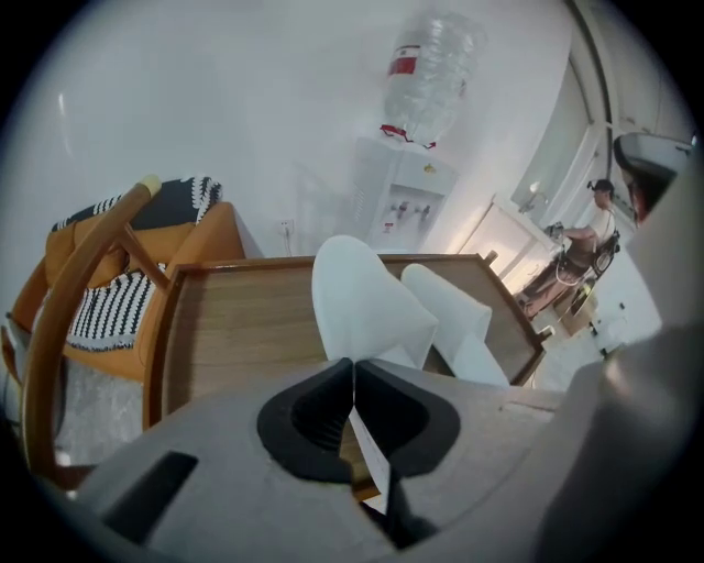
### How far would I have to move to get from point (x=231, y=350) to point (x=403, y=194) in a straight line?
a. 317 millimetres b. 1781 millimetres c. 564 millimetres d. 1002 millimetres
c

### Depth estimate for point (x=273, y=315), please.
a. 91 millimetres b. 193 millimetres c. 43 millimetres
b

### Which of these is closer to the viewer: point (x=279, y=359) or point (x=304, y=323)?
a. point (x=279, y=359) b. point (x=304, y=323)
a

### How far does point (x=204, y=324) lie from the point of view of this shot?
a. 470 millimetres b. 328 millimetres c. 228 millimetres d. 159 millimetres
d

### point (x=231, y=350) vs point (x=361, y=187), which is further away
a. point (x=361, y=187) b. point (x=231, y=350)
a

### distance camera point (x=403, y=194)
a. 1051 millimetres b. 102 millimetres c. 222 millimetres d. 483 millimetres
d

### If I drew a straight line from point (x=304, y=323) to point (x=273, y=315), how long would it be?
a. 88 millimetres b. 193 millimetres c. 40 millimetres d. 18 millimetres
c

